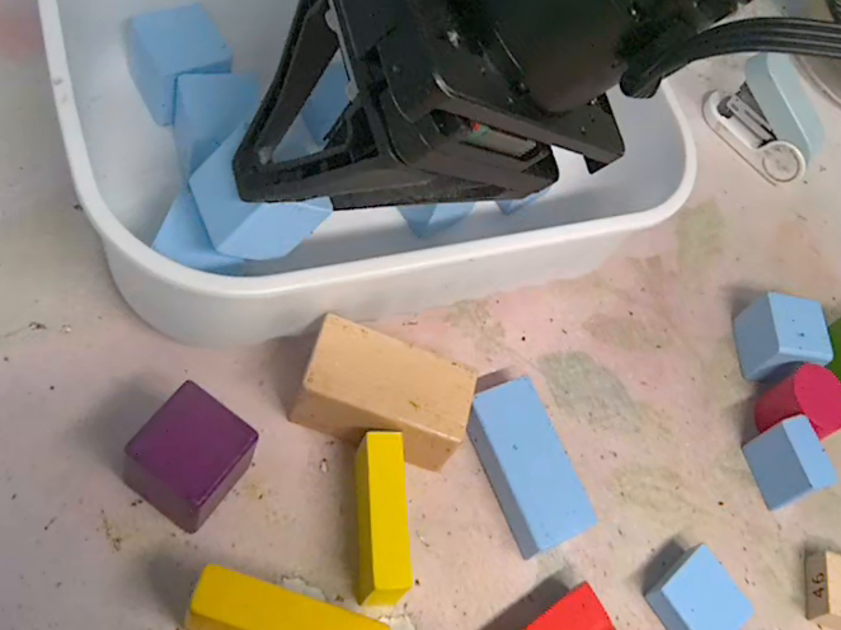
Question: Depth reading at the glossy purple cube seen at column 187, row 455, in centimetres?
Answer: 26.4 centimeters

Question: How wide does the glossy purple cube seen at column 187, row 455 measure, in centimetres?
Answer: 3.2 centimeters

